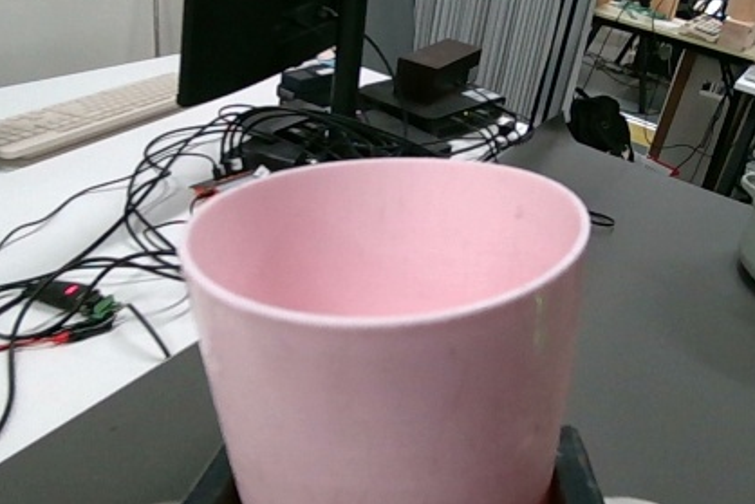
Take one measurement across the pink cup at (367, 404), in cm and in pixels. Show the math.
Real size ≈ 5.6 cm
Edges: (215, 404), (564, 404)
Size in pixels = 564 − 215 = 349 px
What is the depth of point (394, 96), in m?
1.271
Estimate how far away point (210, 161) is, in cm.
102.5
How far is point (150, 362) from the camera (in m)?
0.660
